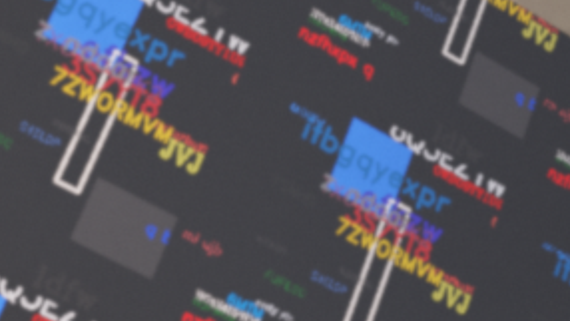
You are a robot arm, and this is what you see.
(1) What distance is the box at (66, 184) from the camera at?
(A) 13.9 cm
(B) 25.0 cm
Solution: B
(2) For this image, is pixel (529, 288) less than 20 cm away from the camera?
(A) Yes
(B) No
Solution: B
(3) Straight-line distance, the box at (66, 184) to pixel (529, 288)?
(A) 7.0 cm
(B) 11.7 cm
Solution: B
